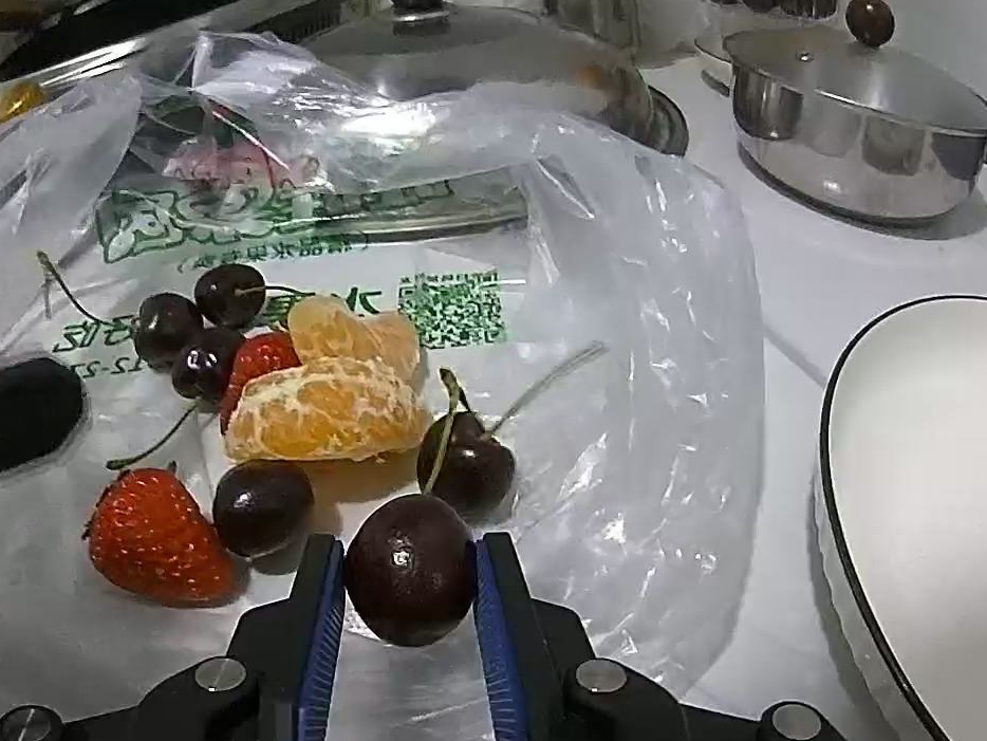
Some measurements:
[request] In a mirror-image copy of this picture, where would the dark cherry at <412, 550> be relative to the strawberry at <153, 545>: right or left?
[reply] left
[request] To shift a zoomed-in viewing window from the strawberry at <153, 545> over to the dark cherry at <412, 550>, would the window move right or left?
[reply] right
